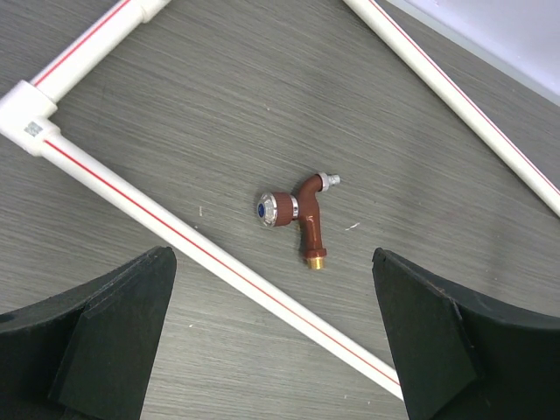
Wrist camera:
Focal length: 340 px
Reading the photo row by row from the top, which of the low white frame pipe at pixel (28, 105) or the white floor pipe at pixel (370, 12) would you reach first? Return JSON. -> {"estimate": "the white floor pipe"}
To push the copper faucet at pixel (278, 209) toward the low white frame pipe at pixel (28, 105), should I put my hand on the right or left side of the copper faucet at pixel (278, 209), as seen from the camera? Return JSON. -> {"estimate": "right"}
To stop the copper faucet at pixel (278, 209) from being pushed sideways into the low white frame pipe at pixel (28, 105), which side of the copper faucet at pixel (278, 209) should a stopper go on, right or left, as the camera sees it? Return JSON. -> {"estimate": "left"}
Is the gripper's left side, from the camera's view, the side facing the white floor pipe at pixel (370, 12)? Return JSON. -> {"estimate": "no"}
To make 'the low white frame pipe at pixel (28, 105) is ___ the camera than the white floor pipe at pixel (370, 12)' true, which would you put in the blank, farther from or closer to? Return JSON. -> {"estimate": "closer to"}
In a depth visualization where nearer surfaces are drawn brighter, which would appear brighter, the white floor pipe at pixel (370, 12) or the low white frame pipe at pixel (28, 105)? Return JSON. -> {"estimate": "the low white frame pipe"}
